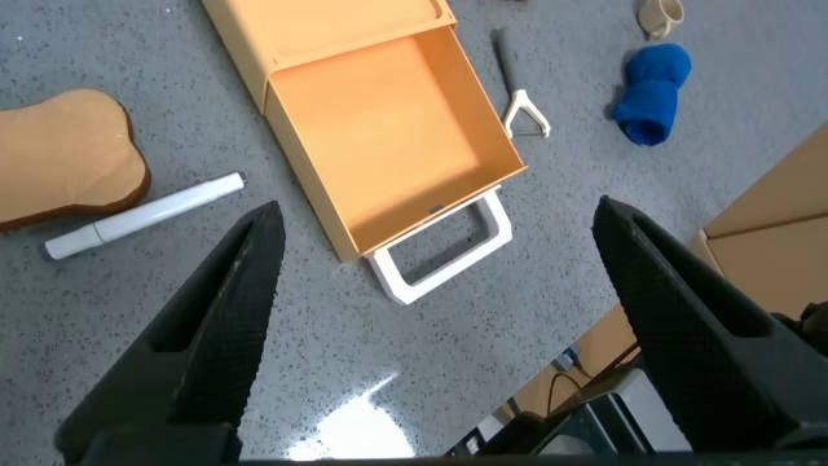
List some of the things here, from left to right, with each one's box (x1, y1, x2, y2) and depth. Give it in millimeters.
- bread slice toy: [0, 89, 150, 232]; 304 mm
- white marker: [44, 172, 247, 260]; 309 mm
- orange drawer box: [204, 0, 525, 303]; 430 mm
- peeler with gray handle: [496, 27, 551, 139]; 509 mm
- blue cloth: [613, 44, 691, 146]; 530 mm
- cardboard box: [693, 124, 828, 320]; 1537 mm

